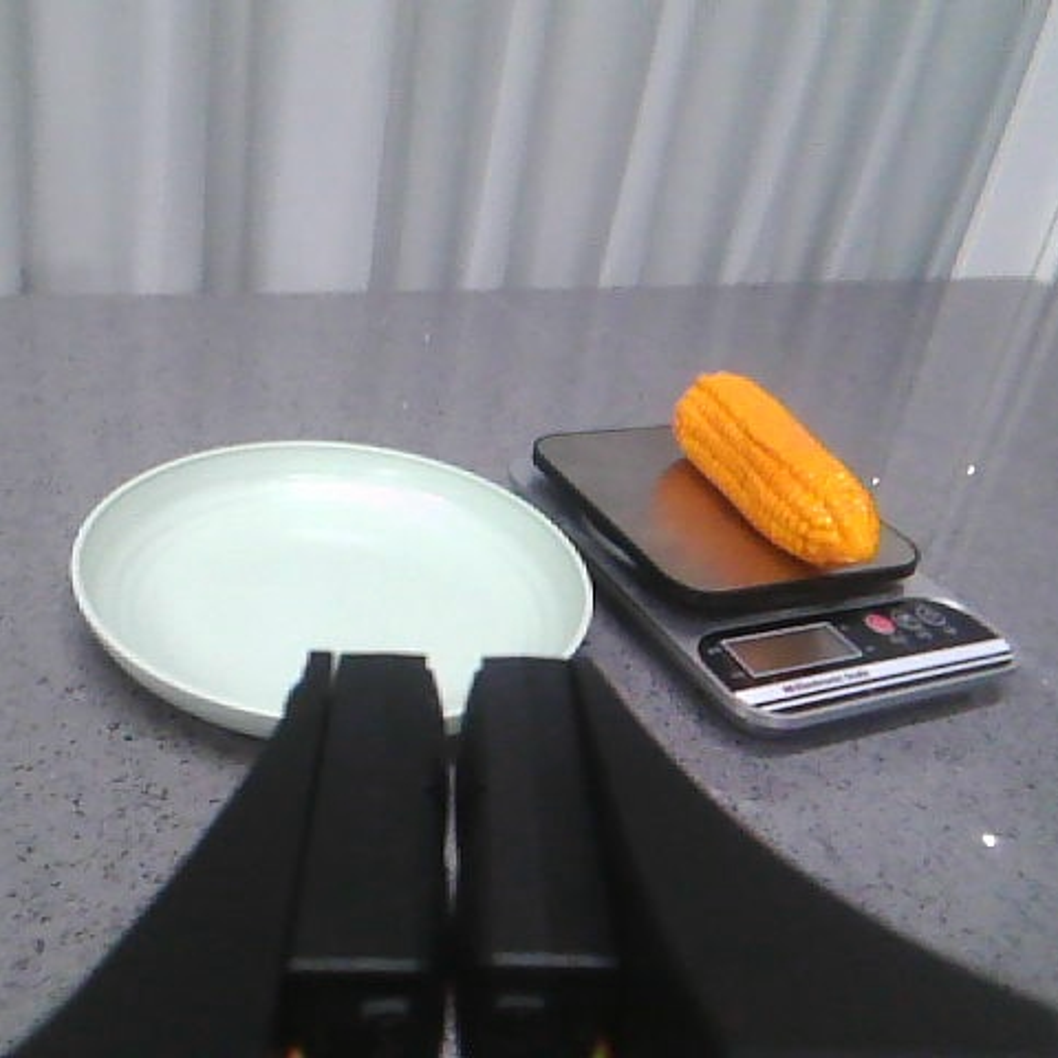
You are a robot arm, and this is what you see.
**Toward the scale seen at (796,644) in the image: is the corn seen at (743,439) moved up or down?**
Down.

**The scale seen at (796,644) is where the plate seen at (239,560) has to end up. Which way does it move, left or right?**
Right.

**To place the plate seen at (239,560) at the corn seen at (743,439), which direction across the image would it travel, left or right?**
Right.

